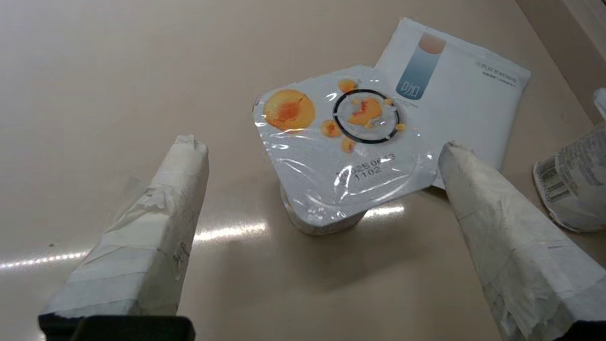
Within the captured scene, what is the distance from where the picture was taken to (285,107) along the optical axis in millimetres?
143

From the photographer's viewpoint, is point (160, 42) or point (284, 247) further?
point (160, 42)

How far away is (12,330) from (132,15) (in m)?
0.207

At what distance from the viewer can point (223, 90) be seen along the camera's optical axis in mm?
218

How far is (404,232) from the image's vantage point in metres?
0.184

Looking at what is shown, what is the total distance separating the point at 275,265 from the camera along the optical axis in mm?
171

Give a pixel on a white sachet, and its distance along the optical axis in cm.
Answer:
[461,85], 22.4 cm

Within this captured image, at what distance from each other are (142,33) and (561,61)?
0.296 meters

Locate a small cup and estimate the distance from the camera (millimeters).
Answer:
(338, 142), 137 millimeters

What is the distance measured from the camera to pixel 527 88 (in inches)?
9.26

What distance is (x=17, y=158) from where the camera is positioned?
0.186m

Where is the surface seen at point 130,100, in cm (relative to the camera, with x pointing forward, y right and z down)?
(21.0, -10.8, -4.4)

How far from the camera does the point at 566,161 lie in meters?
0.176

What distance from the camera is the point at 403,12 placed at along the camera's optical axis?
26.3 centimetres

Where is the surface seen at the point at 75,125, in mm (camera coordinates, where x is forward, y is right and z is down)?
(199, -136, -27)

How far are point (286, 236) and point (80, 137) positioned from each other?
5.30 inches

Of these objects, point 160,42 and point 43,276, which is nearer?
point 43,276

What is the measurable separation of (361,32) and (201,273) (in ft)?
0.650

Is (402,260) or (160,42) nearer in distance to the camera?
(402,260)
